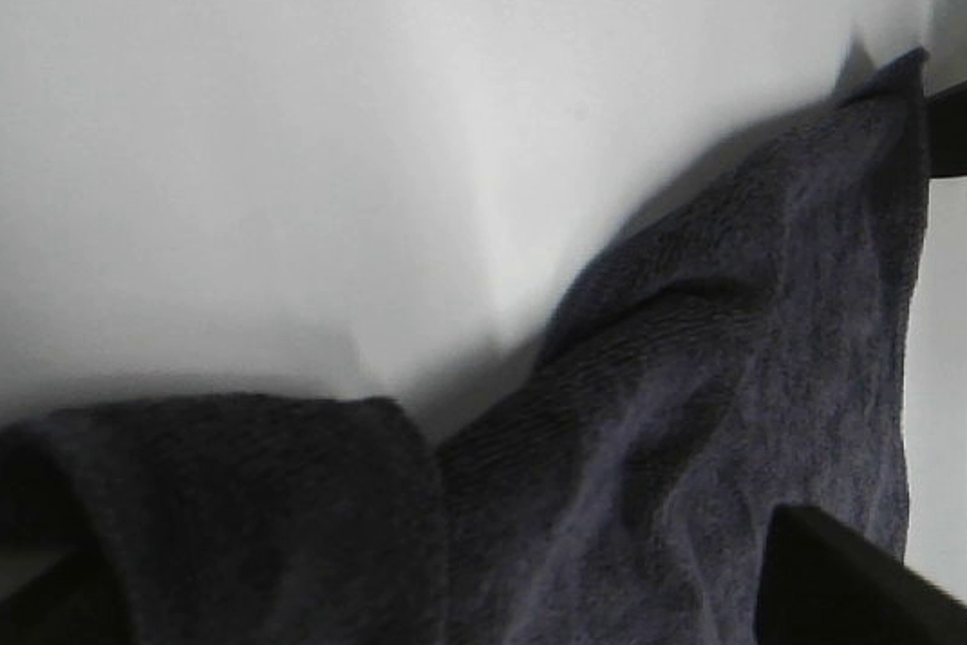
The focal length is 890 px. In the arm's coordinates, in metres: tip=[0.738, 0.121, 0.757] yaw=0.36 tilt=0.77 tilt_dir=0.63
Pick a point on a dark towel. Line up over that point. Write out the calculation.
Dark towel: at (492, 620)
Going straight down, the gripper lands at: (388, 534)
Error right in the picture ~ 0.026 m
Error up in the picture ~ -0.025 m
Picture right, in the arm's axes = (cos(yaw), sin(yaw)) = (cos(0.36), sin(0.36)) = (0.936, 0.352)
Picture up, in the arm's axes = (-sin(yaw), cos(yaw)) = (-0.352, 0.936)
Move = error right * picture right + error up * picture up = 0.026 * (0.936, 0.352) + (-0.025) * (-0.352, 0.936) = (0.033, -0.014) m
New position = tip + move = (0.738, 0.121) + (0.033, -0.014) = (0.771, 0.107) m
Distance to move = sqrt(0.033**2 + (-0.014)**2) = 0.036 m
Lined up to begin with (within 0.02 m)? 0.036 >= 0.02, so no
